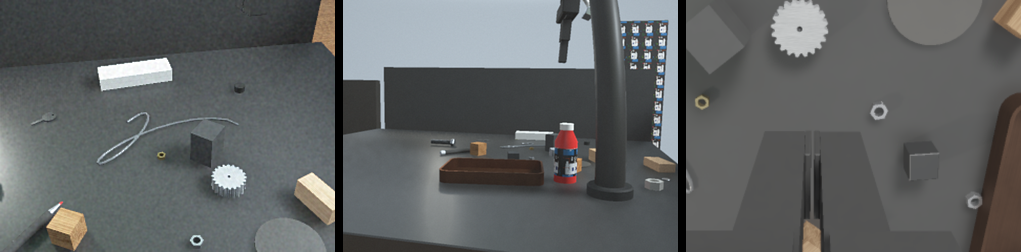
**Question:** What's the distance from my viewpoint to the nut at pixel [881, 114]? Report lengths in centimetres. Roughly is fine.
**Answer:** 45

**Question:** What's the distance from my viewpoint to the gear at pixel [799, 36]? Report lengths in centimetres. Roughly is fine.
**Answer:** 40

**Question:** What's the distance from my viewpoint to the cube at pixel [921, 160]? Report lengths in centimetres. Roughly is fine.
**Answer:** 45

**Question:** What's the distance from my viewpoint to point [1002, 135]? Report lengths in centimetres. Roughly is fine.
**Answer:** 46

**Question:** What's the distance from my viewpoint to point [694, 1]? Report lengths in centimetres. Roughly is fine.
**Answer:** 39

